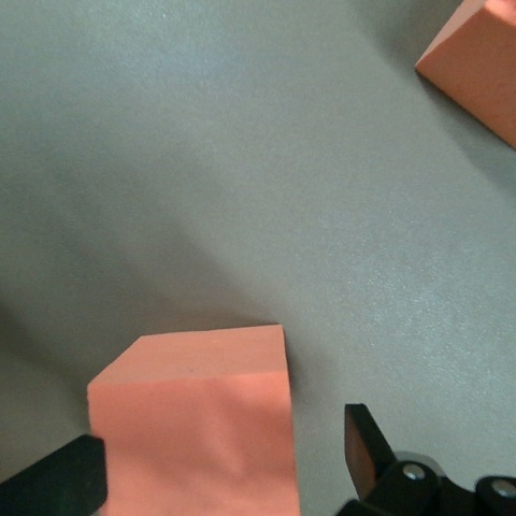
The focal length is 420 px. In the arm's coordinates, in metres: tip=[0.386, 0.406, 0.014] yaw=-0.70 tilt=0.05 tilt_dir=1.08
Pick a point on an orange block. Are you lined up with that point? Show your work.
Orange block: at (189, 411)
Spot straight below the gripper: (223, 411)
Error right in the picture ≈ -0.006 m
Error up in the picture ≈ 0.018 m
Picture right, in the arm's axes = (cos(yaw), sin(yaw)) = (cos(-0.70), sin(-0.70)) = (0.765, -0.644)
Picture up, in the arm's axes = (-sin(yaw), cos(yaw)) = (0.644, 0.765)
Move = error right × picture right + error up × picture up = -0.006 × (0.765, -0.644) + 0.018 × (0.644, 0.765) = (0.007, 0.018) m
Goal = tip + move = (0.386, 0.406) + (0.007, 0.018) = (0.393, 0.424) m
Length of the move = √(0.007² + 0.018²) = 0.019 m
Lined up (within 0.02 m)? 0.019 < 0.02, so yes
